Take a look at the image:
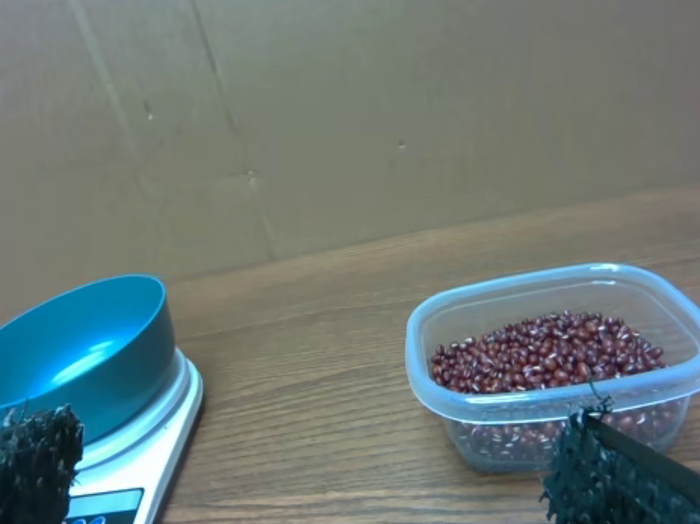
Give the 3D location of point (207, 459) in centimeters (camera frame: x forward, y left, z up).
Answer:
(35.9, 10.6, -14.7)

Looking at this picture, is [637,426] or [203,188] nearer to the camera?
[637,426]

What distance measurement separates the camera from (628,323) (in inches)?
12.75

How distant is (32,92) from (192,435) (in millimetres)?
484

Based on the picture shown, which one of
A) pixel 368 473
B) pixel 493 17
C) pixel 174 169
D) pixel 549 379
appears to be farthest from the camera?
pixel 174 169

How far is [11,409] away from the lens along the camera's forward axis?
29.7cm

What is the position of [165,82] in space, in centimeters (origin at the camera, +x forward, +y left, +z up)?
(57.0, 22.1, 21.5)

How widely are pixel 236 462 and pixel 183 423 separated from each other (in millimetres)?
53

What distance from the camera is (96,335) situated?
0.440m

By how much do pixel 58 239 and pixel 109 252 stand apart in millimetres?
76

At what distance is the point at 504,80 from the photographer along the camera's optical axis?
550 mm

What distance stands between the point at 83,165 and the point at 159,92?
149 millimetres

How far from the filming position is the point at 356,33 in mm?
538

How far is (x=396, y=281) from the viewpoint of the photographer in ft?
1.743

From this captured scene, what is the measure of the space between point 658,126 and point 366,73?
33.0cm

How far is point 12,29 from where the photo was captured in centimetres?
55.2

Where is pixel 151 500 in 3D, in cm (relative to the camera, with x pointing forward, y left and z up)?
(31.0, 12.8, -15.4)

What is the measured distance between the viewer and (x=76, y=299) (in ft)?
1.424

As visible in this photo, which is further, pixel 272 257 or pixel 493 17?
pixel 272 257

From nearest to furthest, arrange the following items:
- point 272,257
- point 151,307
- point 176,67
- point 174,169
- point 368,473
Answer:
point 368,473, point 151,307, point 176,67, point 174,169, point 272,257

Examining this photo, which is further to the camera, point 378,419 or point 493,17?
point 493,17

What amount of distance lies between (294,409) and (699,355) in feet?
0.869

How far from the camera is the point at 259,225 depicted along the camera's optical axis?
64.0 cm
